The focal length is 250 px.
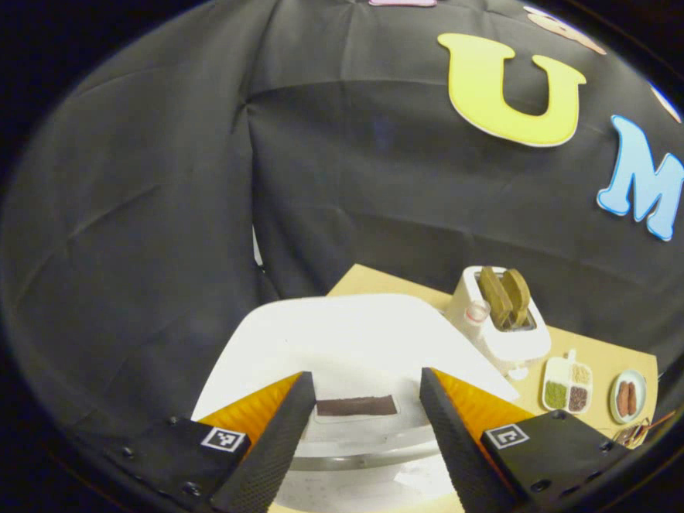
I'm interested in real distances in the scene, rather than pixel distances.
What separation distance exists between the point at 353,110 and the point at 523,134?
0.296m

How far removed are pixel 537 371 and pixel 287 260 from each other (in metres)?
0.673

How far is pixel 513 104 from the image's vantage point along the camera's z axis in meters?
0.247

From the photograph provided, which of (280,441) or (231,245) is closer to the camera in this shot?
(280,441)

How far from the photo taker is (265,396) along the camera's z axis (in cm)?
11.0

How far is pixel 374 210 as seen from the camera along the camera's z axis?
1.541 feet

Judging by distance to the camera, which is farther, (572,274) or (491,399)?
(572,274)

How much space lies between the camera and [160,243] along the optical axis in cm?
42.9

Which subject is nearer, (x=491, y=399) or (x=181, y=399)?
(x=491, y=399)

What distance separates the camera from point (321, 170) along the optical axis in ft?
1.536

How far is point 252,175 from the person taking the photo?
0.548 m

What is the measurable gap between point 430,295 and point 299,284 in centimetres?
35.9

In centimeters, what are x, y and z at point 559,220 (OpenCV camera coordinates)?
(37.5, -8.0, 30.1)

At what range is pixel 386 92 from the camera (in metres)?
0.332

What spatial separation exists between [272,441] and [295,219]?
0.533m

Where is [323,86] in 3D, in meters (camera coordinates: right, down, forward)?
(-0.045, -0.368, 0.363)

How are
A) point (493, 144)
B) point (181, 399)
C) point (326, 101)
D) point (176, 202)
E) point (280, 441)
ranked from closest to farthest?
point (280, 441)
point (493, 144)
point (326, 101)
point (176, 202)
point (181, 399)

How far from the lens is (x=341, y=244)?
54.7cm

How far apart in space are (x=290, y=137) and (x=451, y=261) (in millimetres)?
437

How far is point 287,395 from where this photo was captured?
4.42 inches

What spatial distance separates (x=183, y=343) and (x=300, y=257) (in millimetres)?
429

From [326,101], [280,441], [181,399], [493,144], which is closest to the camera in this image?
[280,441]

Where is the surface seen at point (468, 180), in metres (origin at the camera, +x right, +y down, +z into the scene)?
(0.210, -0.149, 0.359)
